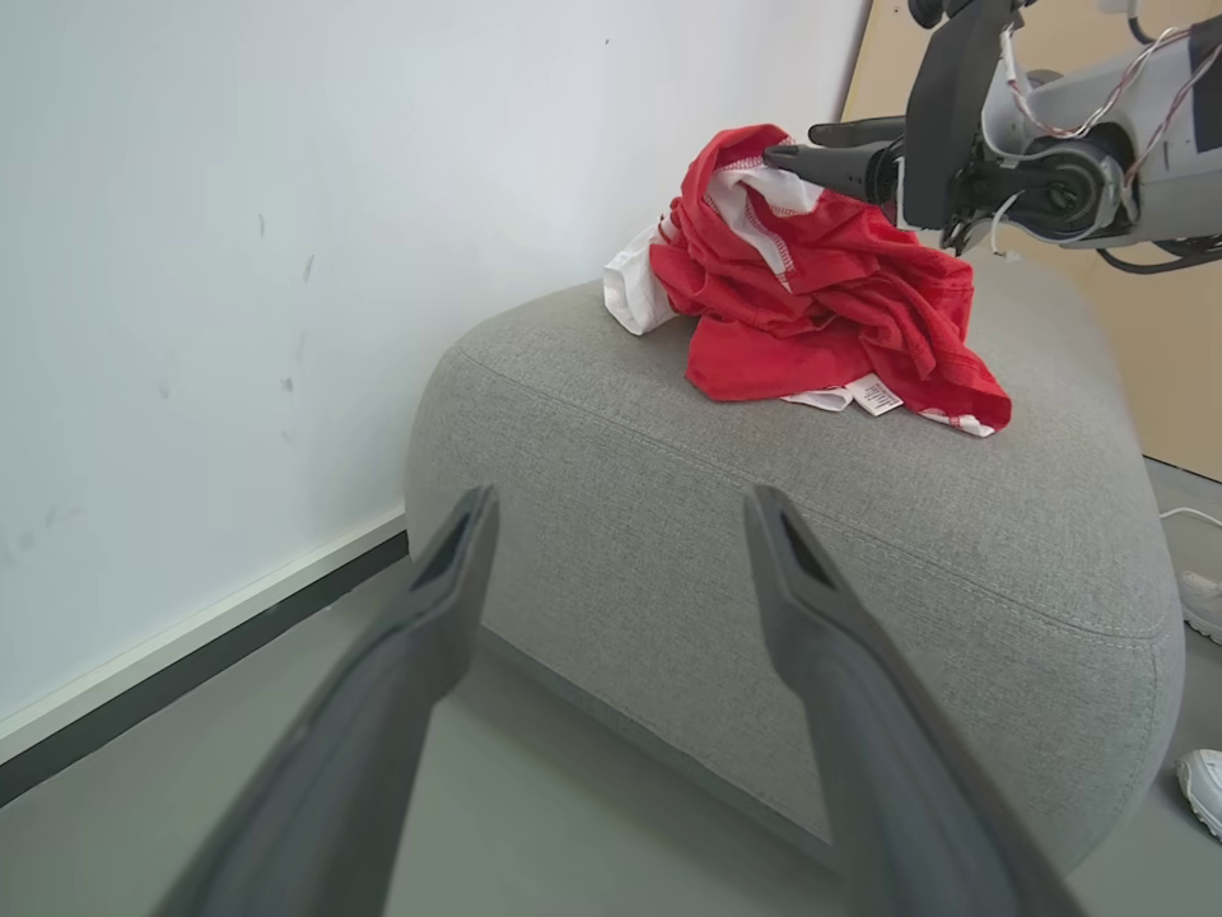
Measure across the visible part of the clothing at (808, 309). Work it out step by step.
Actual size ≈ 25.6 cm
Edges: (670, 210), (985, 435)
Apparent size = sqrt((985 - 670)^2 + (435 - 210)^2) = 387 px
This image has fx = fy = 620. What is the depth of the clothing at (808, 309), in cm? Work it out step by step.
Depth = focal length * actual size / apparent size = 620 * 25.6 / 387 = 41.0 cm
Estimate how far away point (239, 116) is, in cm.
39.7
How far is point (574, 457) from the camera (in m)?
0.42
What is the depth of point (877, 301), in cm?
39.5
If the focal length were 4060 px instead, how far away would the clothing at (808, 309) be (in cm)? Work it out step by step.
Depth = focal length * actual size / apparent size = 4060 * 25.6 / 387 = 268.6 cm
